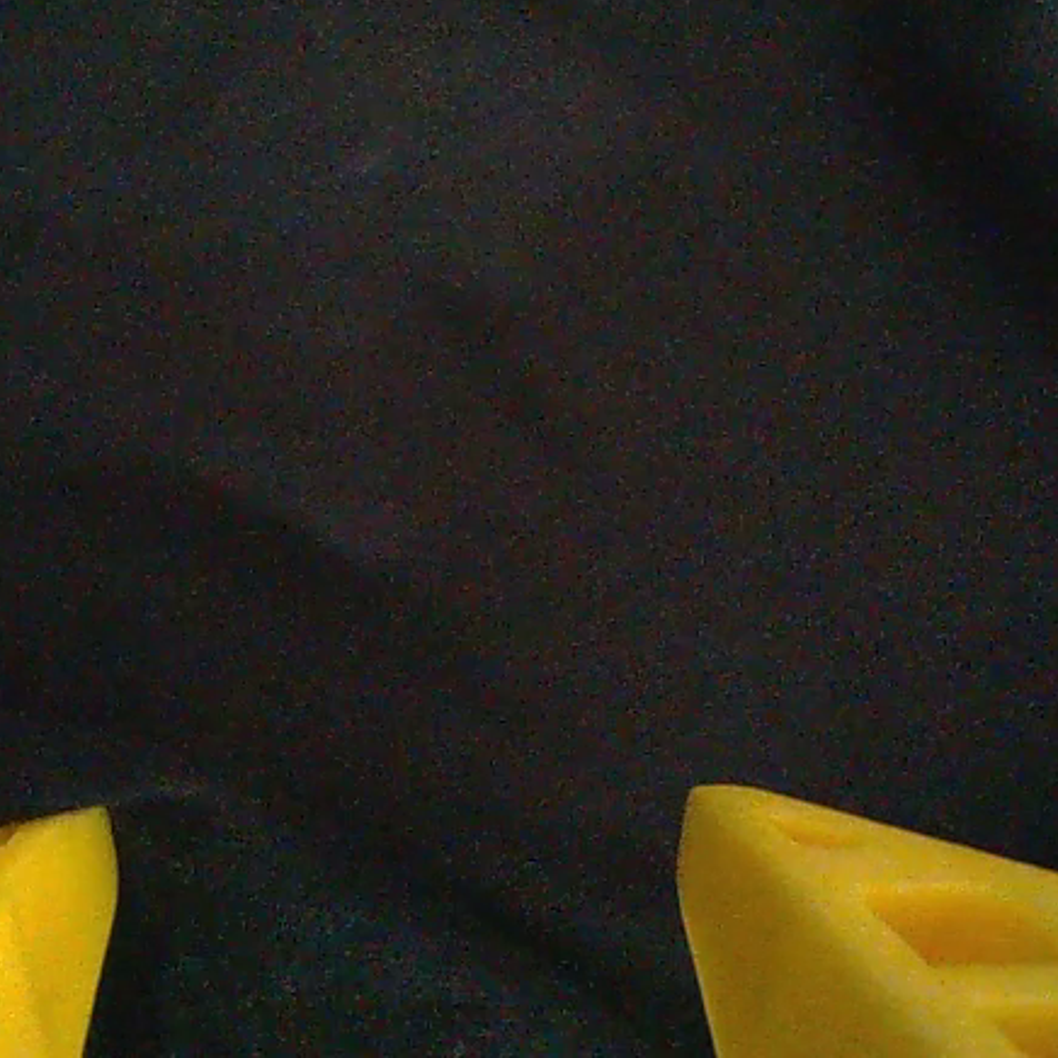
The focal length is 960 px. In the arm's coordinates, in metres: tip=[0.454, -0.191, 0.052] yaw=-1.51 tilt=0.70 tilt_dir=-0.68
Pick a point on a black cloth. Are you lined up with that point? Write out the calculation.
Black cloth: at (447, 379)
Where the gripper would land if lowered straight down: (286, 775)
Gap right in the image ≈ 0.023 m
Gap up in the image ≈ 0.050 m
Image right, in the arm's axes = (cos(yaw), sin(yaw)) = (cos(-1.51), sin(-1.51)) = (0.061, -0.998)
Image up, in the arm's axes = (-sin(yaw), cos(yaw)) = (0.998, 0.061)
Move = gap right × image right + gap up × image up = 0.023 × (0.061, -0.998) + 0.050 × (0.998, 0.061) = (0.051, -0.020) m
Goal = tip + move = (0.454, -0.191) + (0.051, -0.020) = (0.505, -0.211) m
Distance to move = √(0.051² + (-0.020)²) = 0.055 m
Lined up (within 0.02 m)? 0.055 ≥ 0.02, so no
